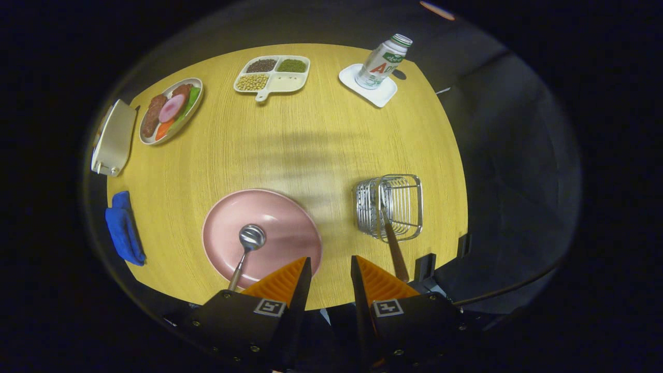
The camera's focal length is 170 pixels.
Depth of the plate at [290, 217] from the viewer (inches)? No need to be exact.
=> roughly 10 inches
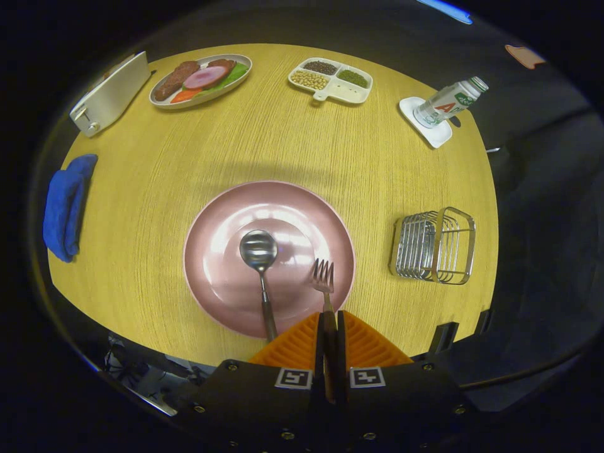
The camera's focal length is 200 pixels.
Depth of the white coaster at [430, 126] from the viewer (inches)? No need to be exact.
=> roughly 13 inches
